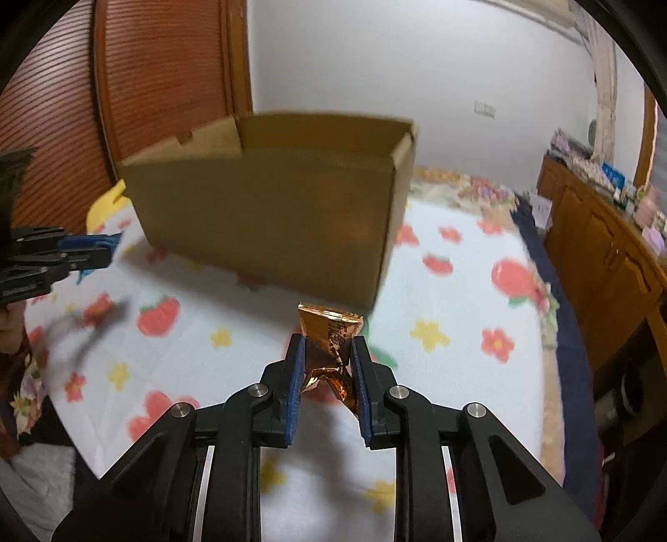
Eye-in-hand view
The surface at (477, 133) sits 151 cm from the camera.
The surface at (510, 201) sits 99 cm from the camera.
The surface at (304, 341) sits 11 cm from the camera.
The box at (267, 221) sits 18 cm from the camera.
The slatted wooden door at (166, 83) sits 66 cm from the camera.
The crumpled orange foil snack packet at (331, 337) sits 11 cm from the camera.
